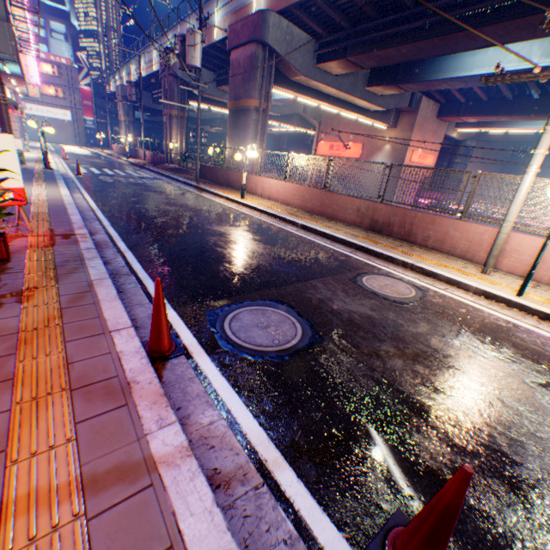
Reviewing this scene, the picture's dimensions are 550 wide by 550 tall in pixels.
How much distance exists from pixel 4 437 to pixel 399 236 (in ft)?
31.0

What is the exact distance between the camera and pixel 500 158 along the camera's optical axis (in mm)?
40250

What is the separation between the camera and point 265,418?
94.3 inches

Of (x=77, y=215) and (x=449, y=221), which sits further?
(x=449, y=221)

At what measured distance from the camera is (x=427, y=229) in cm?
820

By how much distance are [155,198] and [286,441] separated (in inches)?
460

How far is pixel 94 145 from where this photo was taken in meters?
51.5

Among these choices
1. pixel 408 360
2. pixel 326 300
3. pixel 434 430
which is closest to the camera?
pixel 434 430

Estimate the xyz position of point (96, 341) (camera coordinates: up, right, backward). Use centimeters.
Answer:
(-66, -175, -271)

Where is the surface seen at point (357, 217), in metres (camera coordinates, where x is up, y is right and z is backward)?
(2.08, 3.02, -10.02)

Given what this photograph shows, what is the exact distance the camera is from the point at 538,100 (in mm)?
21578

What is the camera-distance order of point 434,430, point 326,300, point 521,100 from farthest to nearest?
1. point 521,100
2. point 326,300
3. point 434,430

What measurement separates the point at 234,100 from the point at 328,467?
68.0 feet

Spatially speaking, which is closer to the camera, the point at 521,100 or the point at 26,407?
the point at 26,407

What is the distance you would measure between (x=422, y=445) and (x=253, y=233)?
22.3 feet

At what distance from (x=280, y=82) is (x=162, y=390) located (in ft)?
68.8

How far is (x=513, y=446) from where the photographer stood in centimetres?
246

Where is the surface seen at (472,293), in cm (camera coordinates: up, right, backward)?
(-39, 417, -581)

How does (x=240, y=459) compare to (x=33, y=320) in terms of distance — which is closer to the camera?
(x=240, y=459)

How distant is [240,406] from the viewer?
247 centimetres

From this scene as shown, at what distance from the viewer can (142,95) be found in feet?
91.3

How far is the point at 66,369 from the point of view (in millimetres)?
2338

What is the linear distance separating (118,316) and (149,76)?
4049 cm
